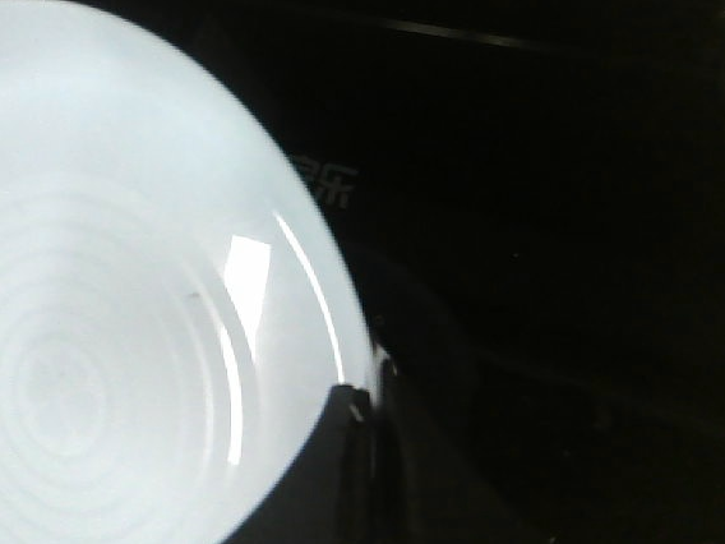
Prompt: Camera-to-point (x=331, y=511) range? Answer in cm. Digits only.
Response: 7.4

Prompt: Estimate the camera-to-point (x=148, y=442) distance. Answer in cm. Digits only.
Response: 13.9

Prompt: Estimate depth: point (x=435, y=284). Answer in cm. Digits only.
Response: 20.6

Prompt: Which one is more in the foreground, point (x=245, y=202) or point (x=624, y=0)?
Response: point (x=245, y=202)

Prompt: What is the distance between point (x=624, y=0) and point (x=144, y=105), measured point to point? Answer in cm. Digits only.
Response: 16.3

